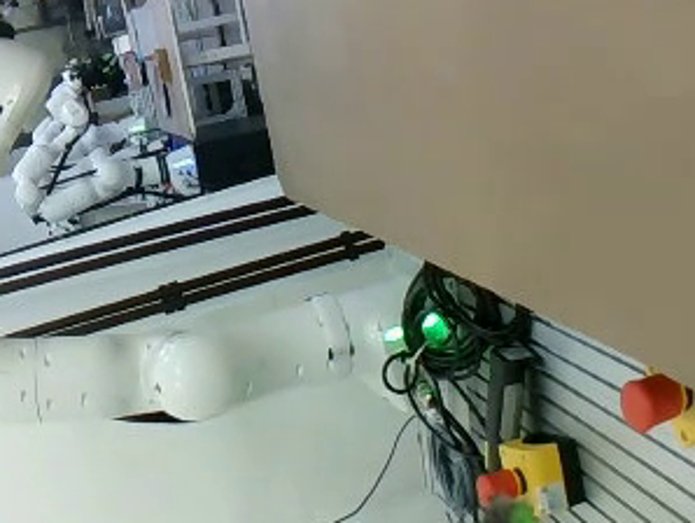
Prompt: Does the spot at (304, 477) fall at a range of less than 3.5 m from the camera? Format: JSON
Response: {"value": true}

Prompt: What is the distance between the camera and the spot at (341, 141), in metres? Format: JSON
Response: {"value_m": 0.92}

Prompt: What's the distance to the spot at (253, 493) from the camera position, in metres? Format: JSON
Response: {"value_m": 2.16}

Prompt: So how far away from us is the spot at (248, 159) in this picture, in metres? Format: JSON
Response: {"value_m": 3.40}

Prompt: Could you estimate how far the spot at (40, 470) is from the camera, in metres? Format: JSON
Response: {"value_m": 1.93}

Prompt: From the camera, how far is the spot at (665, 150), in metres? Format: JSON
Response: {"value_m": 0.42}

